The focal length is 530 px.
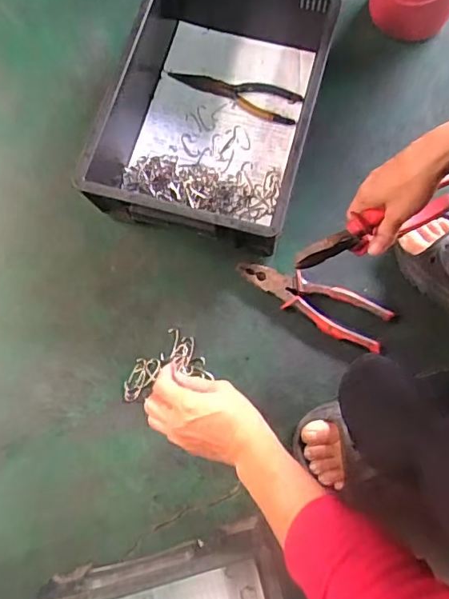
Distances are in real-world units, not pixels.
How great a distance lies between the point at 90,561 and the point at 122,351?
0.768 ft

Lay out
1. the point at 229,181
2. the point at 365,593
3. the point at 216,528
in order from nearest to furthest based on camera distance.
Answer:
the point at 365,593
the point at 216,528
the point at 229,181

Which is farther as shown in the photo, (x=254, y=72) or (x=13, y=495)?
(x=254, y=72)

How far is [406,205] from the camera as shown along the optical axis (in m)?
0.460

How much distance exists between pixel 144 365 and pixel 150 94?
0.385 m

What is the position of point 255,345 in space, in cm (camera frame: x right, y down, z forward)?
(4.0, 5.5, 67.6)

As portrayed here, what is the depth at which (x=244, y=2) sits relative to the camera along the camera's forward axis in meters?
0.671

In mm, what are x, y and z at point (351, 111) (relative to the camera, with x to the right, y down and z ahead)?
(184, -271, 733)

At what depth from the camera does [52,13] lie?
2.506 feet

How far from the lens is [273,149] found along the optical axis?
28.19 inches

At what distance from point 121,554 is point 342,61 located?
0.707 meters

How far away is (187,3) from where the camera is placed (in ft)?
2.302

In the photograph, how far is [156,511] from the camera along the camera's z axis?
65.2 centimetres

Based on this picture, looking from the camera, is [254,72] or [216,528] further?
[254,72]

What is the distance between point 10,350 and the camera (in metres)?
0.693

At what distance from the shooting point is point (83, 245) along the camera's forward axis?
706mm

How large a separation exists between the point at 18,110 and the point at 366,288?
54.6 cm

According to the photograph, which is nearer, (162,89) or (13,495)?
(13,495)

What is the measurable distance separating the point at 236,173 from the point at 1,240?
0.324m

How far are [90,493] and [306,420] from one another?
26.4cm

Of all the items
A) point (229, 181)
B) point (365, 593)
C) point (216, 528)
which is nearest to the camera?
point (365, 593)

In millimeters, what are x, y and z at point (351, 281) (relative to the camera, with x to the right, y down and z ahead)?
(164, -24, 678)

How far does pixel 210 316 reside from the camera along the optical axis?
2.259 feet
